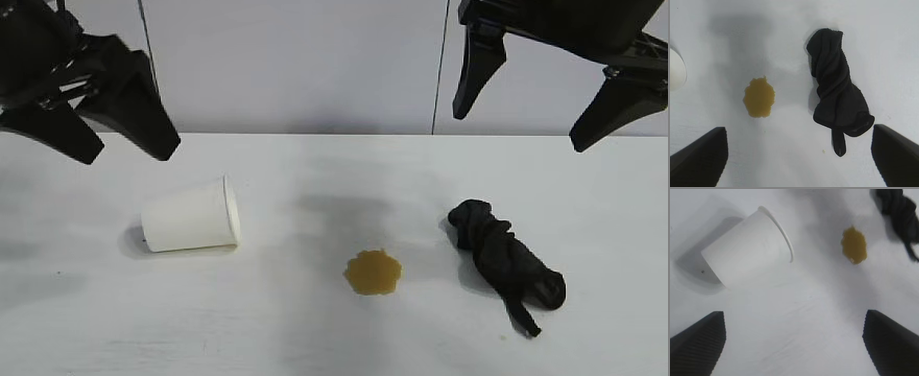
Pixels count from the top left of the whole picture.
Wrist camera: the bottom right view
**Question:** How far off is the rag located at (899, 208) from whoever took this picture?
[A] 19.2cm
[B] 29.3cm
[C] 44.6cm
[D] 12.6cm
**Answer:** B

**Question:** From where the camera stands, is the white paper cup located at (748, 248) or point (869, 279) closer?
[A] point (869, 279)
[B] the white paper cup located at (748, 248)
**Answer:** B

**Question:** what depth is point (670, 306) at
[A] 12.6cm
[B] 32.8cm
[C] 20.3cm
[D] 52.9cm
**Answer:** C

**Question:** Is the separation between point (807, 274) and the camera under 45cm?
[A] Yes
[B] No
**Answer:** A

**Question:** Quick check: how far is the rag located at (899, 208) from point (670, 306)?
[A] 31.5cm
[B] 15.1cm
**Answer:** A

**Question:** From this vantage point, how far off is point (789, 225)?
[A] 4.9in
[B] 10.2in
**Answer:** B

